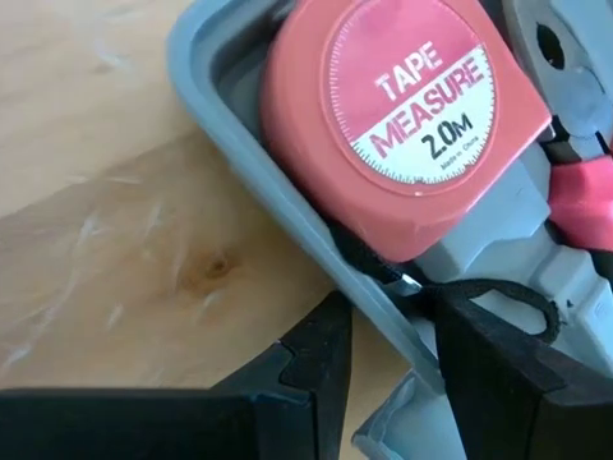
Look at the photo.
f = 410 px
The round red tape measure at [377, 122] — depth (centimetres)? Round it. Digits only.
8
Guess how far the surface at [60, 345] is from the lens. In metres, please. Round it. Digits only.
0.09
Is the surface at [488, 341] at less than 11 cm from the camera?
Yep.
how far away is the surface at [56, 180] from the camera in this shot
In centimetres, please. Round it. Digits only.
9
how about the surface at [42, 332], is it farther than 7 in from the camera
Nope.
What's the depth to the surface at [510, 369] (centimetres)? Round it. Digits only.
6
